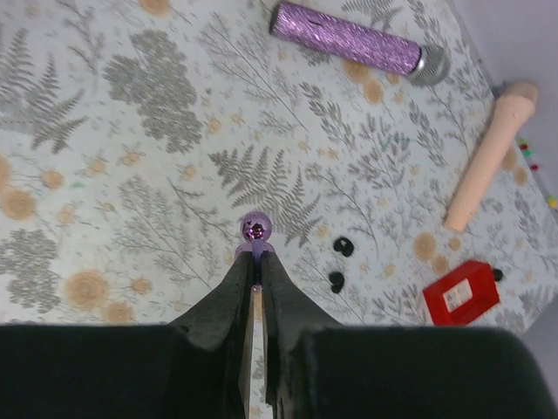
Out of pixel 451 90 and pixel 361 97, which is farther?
pixel 451 90

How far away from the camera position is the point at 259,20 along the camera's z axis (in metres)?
0.43

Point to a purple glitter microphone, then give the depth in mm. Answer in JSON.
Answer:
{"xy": [349, 39], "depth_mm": 438}

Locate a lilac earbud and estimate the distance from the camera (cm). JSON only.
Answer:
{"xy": [256, 230], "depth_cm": 16.1}

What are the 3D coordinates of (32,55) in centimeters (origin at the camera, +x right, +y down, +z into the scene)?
(-23.7, -14.8, 34.9)

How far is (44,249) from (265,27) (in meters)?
0.34

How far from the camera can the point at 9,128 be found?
344mm

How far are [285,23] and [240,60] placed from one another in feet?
0.21

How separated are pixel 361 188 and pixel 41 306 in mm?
387

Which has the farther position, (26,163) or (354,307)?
(354,307)

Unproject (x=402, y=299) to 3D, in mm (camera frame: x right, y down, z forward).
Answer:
(169, 124, 526)

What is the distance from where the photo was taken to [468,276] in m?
0.53

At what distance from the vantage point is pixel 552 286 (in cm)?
64.1

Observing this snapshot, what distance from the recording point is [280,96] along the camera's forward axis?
1.465ft

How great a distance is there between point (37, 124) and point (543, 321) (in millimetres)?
783

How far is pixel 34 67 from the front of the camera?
1.148 feet

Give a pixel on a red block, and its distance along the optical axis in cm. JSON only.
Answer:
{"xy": [462, 292], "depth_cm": 55.3}

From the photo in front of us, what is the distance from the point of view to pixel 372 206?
50.1 cm

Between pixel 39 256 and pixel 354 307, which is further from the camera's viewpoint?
pixel 354 307

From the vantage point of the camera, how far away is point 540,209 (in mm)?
624
